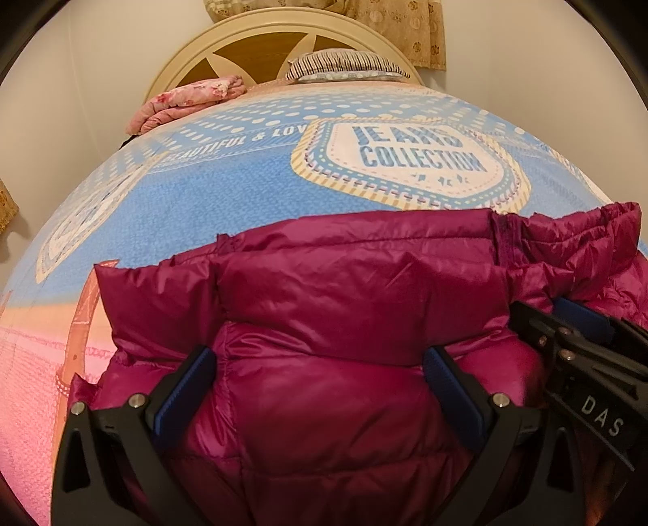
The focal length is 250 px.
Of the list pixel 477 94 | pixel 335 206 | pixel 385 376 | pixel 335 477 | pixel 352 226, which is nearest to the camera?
pixel 335 477

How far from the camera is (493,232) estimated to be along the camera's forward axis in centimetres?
12.8

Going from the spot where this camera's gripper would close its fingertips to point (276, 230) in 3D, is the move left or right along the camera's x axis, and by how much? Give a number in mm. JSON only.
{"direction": "left", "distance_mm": 22}

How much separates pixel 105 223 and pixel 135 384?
25.6 centimetres

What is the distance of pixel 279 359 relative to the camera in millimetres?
110

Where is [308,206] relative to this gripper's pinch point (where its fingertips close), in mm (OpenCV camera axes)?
(-6, -93, 75)

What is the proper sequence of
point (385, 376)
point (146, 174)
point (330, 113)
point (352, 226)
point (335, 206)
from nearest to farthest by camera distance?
1. point (385, 376)
2. point (352, 226)
3. point (335, 206)
4. point (146, 174)
5. point (330, 113)

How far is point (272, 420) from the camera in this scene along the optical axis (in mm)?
89

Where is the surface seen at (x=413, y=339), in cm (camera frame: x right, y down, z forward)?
(4.7, 3.1, 11.0)

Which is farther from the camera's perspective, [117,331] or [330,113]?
[330,113]

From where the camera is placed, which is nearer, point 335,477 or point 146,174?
point 335,477

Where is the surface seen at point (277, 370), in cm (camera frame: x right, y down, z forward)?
(-1.7, 4.3, 10.4)

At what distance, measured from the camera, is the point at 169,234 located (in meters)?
0.20

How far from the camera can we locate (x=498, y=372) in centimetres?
9.3

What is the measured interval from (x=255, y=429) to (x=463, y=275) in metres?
0.12

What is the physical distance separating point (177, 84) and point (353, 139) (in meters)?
1.39

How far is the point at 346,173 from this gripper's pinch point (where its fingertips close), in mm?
184

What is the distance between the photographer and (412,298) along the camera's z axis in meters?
0.11

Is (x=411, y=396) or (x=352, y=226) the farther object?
(x=352, y=226)

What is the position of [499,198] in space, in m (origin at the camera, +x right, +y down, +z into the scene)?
(0.210, -0.087, 0.216)

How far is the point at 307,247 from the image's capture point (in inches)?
4.72

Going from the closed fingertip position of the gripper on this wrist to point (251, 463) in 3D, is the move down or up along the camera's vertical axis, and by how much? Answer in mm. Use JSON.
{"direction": "down", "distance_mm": 45}

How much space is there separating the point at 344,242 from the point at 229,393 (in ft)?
0.30

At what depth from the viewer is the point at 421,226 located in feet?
0.41

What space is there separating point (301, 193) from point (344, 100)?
465mm

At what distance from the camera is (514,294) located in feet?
0.36

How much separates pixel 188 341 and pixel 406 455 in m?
0.12
